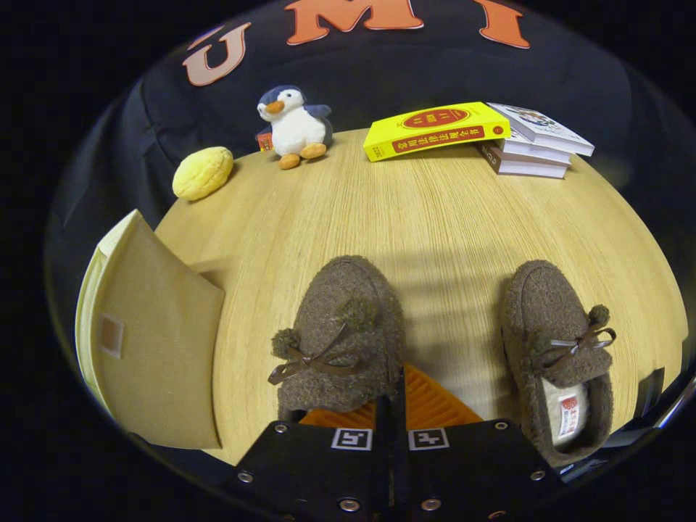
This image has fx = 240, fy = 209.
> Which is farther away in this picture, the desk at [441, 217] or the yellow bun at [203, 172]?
yellow bun
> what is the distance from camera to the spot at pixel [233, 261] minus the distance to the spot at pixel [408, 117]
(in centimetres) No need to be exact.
-7
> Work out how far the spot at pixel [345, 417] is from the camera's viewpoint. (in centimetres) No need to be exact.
9
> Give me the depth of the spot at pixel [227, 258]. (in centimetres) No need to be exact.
34
